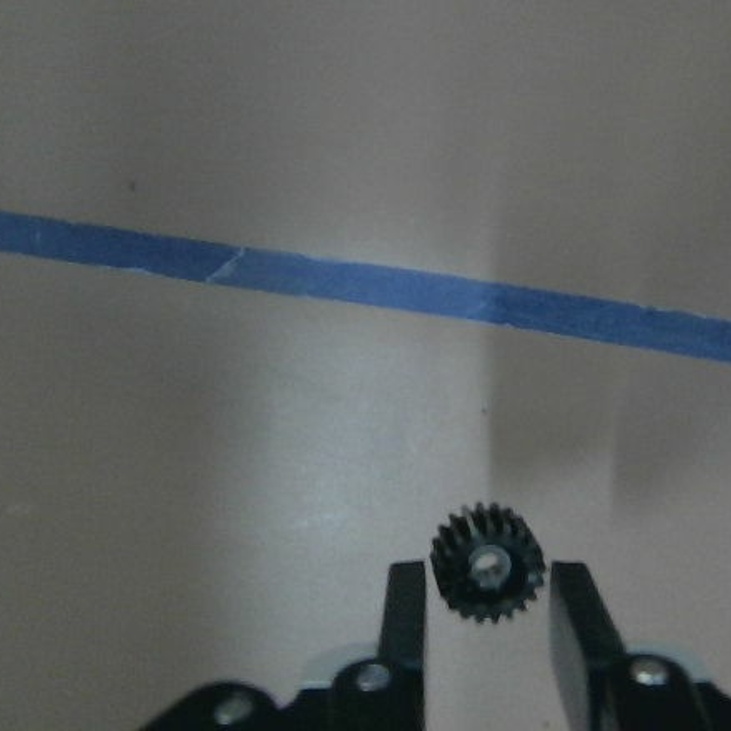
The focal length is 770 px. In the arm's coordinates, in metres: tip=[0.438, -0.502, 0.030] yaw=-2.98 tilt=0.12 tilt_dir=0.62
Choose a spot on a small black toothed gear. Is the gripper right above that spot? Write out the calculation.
Small black toothed gear: pixel (487, 560)
Going straight down, the gripper lands at: (489, 615)
Error right in the picture ≈ 0.000 m
Error up in the picture ≈ 0.011 m
Picture right, in the arm's axes = (cos(yaw), sin(yaw)) = (cos(-2.98), sin(-2.98)) = (-0.987, -0.161)
Picture up, in the arm's axes = (-sin(yaw), cos(yaw)) = (0.161, -0.987)
Move = error right * picture right + error up * picture up = 0.000 * (-0.987, -0.161) + 0.011 * (0.161, -0.987) = (0.002, -0.011) m
New position = tip + move = (0.438, -0.502) + (0.002, -0.011) = (0.440, -0.513) m
Distance to move = sqrt(0.002^2 + (-0.011)^2) = 0.011 m
Lined up (within 0.02 m)? 0.011 < 0.02, so yes
